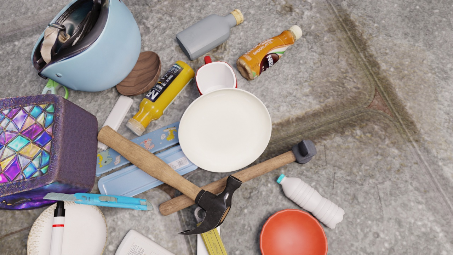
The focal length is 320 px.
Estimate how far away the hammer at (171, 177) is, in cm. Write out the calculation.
Edges: (98, 132), (237, 188)
Physical size parallel to the image plane ≈ 28.5 cm
Size in the image = √((237 - 98)² + (188 - 132)²) = 150 px
Distance = focal length × physical size / size in the image = 320 × 28.5 / 150 = 60.8 cm
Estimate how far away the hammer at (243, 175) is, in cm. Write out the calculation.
Edges: (162, 214), (315, 147)
Physical size parallel to the image plane ≈ 32.0 cm
Size in the image = √((315 - 162)² + (214 - 147)²) = 167 px
Distance = focal length × physical size / size in the image = 320 × 32.0 / 167 = 61.3 cm
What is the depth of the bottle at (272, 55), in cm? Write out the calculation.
Edges: (240, 72), (301, 29)
Physical size parallel to the image plane ≈ 17.0 cm
Size in the image = √((301 - 240)² + (72 - 29)²) = 75 px
Distance = focal length × physical size / size in the image = 320 × 17.0 / 75 = 72.5 cm
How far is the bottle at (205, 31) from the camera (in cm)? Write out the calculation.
Edges: (181, 48), (242, 13)
Physical size parallel to the image plane ≈ 16.6 cm
Size in the image = √((242 - 181)² + (48 - 13)²) = 70 px
Distance = focal length × physical size / size in the image = 320 × 16.6 / 70 = 75.9 cm
